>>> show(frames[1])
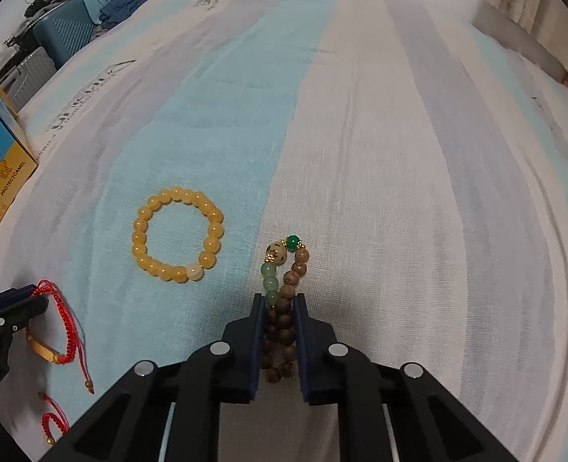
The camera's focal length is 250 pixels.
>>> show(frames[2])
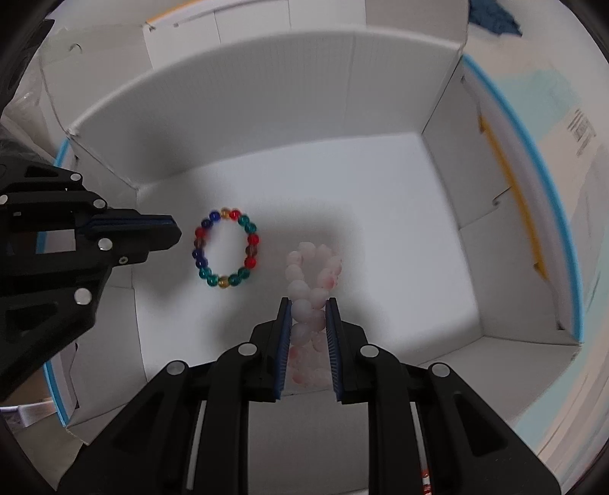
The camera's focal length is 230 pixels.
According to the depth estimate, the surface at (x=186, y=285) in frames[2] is 0.182 m from the camera.
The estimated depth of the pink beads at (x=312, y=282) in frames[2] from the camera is 0.128 m.
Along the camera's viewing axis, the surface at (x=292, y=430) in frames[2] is 0.105 m out.
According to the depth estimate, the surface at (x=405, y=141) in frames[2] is 0.212 m from the camera.
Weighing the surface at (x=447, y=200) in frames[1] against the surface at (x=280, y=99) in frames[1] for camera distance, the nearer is the surface at (x=447, y=200) in frames[1].
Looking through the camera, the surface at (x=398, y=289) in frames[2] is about 0.180 m away.
